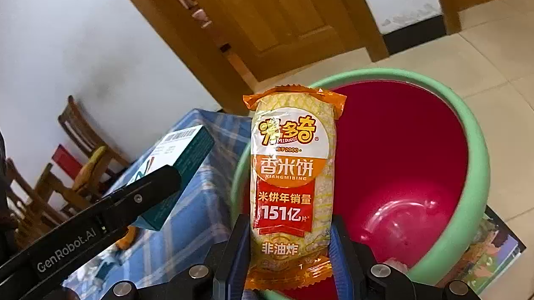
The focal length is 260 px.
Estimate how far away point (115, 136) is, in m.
1.745
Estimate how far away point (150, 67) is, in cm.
131.5
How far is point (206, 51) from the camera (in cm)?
136.6
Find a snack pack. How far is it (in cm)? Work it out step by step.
Location: (294, 119)
Opposite edges: (250, 187), (333, 186)
Apparent size = √((333 - 250)² + (187 - 186)²) = 83 px
Real size ≈ 3.6 cm
Depth = focal length × real size / apparent size = 260 × 3.6 / 83 = 11.3 cm
